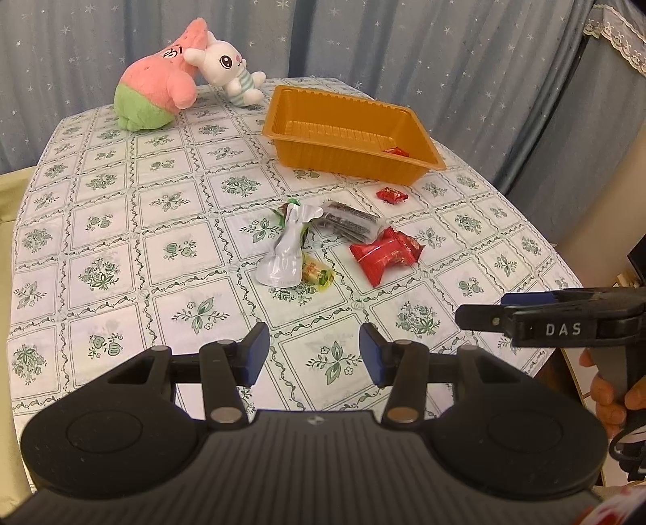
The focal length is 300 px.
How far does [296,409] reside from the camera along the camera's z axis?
0.757 ft

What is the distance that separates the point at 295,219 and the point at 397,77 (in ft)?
2.824

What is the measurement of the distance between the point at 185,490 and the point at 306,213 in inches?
12.73

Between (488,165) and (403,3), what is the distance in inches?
34.48

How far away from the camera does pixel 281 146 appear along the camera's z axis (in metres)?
0.402

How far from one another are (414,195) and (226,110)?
40.8 centimetres

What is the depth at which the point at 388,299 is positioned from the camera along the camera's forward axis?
1.046 ft

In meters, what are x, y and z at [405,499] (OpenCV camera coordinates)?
(0.015, 0.041, 0.037)

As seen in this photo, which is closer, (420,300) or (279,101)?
(420,300)

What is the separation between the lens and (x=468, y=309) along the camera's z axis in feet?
0.635

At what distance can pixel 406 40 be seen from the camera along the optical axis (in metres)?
0.779

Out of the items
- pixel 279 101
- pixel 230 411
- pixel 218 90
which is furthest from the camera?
pixel 218 90

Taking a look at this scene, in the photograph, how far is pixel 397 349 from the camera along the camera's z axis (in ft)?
0.325

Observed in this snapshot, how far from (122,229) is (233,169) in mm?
184

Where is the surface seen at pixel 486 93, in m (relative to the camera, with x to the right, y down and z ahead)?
(0.744, -0.707, 1.015)

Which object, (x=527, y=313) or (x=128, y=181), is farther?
(x=128, y=181)

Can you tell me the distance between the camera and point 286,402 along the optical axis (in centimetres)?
23.3

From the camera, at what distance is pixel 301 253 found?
309mm

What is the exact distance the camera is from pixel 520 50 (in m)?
0.818

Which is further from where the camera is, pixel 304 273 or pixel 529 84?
pixel 529 84

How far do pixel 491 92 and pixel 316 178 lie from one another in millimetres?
1124

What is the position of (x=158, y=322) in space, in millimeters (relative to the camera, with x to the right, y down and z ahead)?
(-150, 63, 256)

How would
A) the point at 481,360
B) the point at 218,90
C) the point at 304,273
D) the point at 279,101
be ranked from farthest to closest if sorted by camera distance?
the point at 218,90 > the point at 279,101 > the point at 304,273 > the point at 481,360
